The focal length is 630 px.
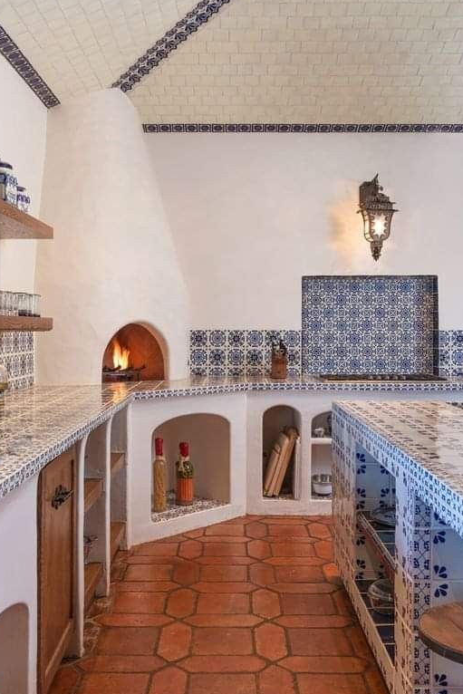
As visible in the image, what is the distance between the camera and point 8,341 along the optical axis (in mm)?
4038

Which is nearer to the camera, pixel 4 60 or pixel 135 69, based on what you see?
pixel 4 60

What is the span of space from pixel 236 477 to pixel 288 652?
2.06 m

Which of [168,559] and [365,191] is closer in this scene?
[168,559]

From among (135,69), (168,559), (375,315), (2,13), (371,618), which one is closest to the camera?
(371,618)

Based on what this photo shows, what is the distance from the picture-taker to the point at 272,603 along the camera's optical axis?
11.1 ft

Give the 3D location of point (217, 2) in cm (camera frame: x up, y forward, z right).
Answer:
(239, 426, -9)

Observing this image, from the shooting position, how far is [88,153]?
4.67m

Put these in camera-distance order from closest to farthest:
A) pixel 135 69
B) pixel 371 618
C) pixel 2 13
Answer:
pixel 371 618, pixel 2 13, pixel 135 69

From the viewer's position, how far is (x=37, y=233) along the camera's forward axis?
11.9 ft

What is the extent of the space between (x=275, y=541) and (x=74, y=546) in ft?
6.22

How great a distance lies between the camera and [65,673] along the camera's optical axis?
2.72m

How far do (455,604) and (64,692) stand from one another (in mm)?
1610

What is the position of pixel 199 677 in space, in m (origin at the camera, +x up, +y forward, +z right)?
(-1.36, 2.69, -0.13)

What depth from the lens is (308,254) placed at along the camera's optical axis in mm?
5509

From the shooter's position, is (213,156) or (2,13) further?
(213,156)

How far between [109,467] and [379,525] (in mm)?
1469

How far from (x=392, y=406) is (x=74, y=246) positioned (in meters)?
2.61

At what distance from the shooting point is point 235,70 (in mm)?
4786

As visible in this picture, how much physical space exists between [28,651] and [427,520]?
4.49 ft

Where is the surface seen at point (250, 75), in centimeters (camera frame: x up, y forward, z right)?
(212, 484, 15)

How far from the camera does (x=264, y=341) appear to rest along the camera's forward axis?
5.56 meters

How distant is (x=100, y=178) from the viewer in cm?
472
